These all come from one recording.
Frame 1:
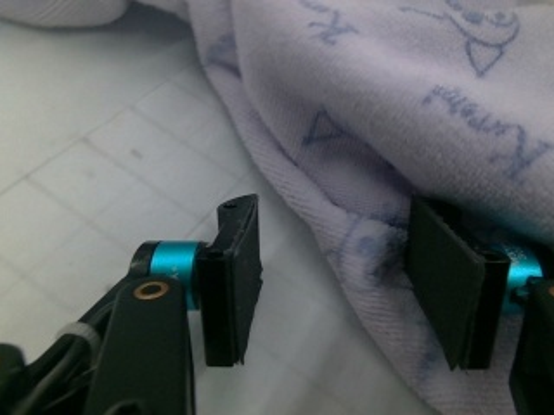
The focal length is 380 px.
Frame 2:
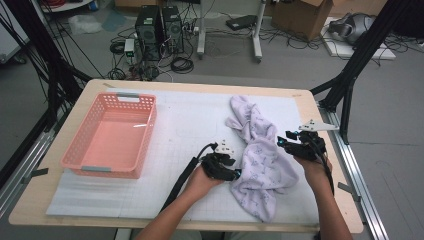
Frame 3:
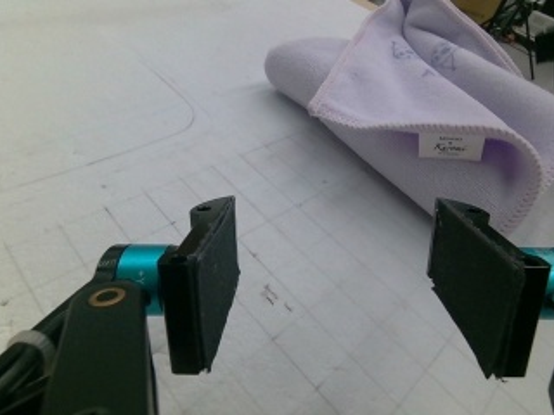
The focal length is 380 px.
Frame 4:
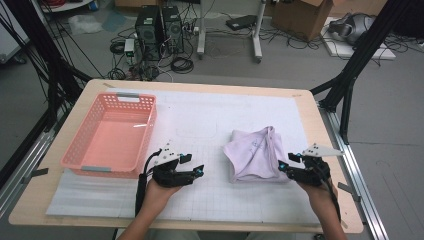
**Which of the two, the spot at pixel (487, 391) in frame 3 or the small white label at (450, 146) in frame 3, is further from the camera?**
the small white label at (450, 146) in frame 3

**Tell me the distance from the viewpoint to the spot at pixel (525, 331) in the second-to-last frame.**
6.8 centimetres

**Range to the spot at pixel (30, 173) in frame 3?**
18.2 centimetres

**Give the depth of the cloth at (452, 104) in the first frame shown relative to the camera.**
7.2 centimetres

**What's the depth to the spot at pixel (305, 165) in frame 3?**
22.5 centimetres

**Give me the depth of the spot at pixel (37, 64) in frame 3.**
24.8 centimetres

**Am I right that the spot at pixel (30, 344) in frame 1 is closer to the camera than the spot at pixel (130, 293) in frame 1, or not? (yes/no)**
no

